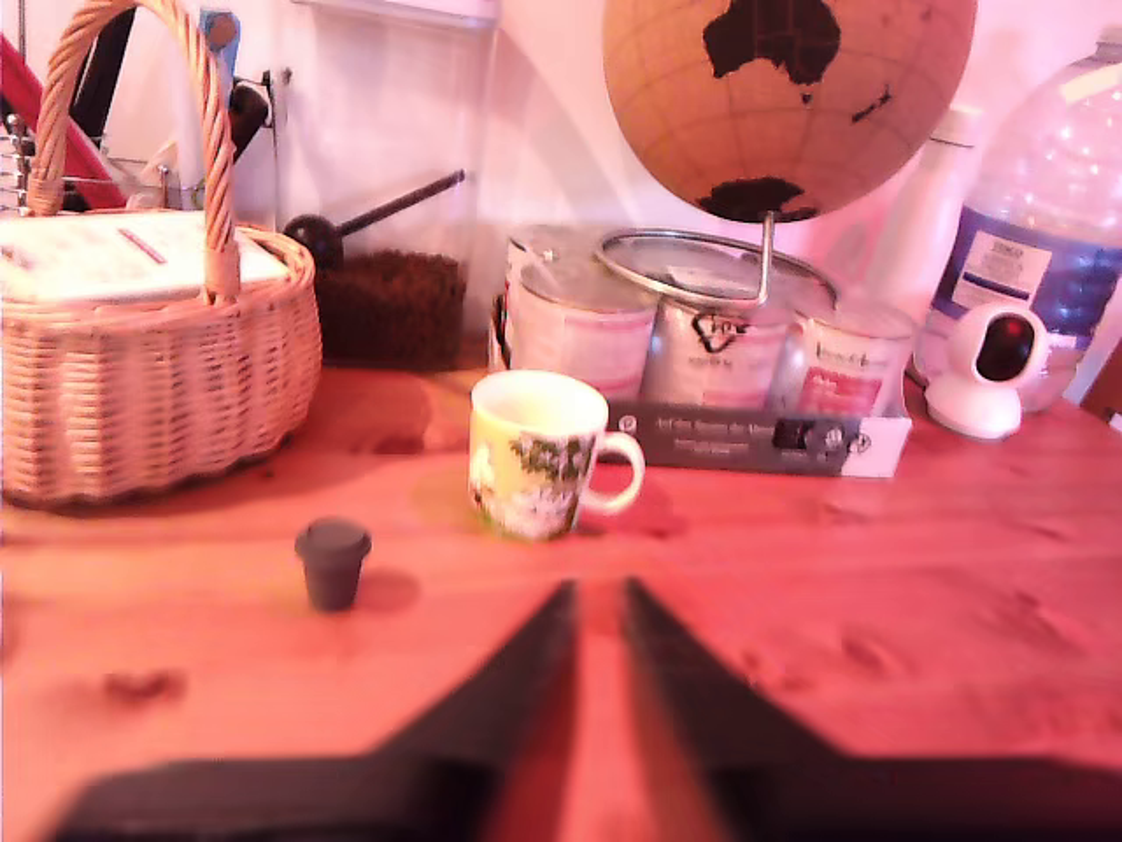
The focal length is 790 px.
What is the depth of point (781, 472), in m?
0.600
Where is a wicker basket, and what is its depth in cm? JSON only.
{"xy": [130, 399], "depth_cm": 41.0}
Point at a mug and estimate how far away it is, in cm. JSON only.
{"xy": [528, 474], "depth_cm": 45.0}
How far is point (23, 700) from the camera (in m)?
0.330
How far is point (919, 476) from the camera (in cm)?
63.6
